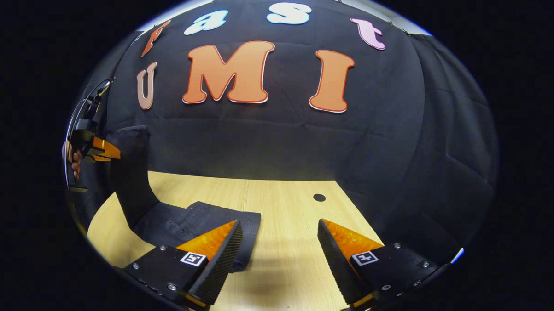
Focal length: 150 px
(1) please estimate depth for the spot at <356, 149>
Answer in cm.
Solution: 62.0 centimeters
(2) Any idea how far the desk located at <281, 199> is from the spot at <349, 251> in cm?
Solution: 48.3 centimeters
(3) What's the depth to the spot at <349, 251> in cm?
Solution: 7.4 centimeters
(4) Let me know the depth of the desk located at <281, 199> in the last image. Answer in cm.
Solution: 54.2 centimeters
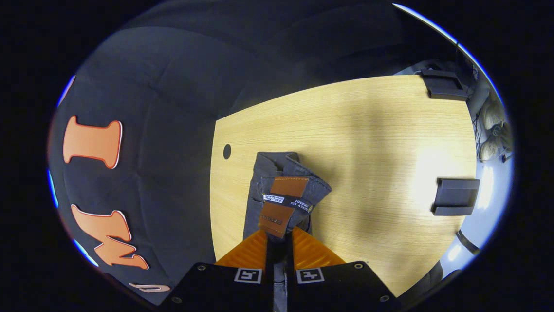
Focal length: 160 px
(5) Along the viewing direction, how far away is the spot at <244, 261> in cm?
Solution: 7.7 centimeters
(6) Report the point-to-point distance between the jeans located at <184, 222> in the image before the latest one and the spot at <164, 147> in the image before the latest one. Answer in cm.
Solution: 46.1 centimeters
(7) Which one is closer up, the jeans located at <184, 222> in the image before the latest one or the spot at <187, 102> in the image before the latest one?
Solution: The jeans located at <184, 222> in the image before the latest one
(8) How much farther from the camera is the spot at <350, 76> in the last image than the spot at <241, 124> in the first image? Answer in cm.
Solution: 20.6 centimeters
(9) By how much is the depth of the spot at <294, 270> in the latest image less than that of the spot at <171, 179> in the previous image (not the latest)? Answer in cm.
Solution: 52.3 centimeters
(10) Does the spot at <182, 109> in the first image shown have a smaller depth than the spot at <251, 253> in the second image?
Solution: No
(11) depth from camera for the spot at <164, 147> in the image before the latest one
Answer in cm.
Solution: 57.1 centimeters
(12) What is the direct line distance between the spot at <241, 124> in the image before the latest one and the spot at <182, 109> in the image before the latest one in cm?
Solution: 28.0 centimeters
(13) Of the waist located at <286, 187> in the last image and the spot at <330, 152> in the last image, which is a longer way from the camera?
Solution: The spot at <330, 152> in the last image
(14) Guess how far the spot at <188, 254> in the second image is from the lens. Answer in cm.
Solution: 48.8 centimeters
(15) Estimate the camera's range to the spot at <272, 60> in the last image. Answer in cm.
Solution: 57.9 centimeters
